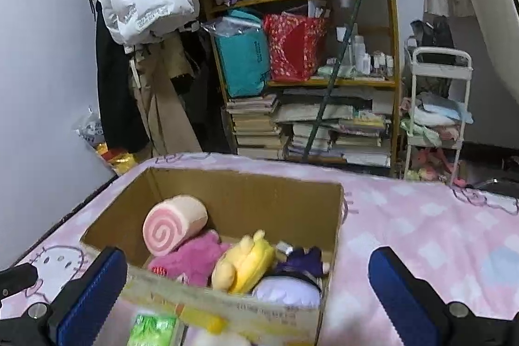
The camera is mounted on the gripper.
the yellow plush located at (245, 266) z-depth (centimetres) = 25
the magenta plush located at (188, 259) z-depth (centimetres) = 31
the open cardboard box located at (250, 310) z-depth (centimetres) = 20
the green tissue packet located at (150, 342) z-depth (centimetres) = 24
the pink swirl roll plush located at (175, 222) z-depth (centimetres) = 31
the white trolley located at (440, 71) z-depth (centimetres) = 64
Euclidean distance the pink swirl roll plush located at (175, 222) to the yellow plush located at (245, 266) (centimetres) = 11
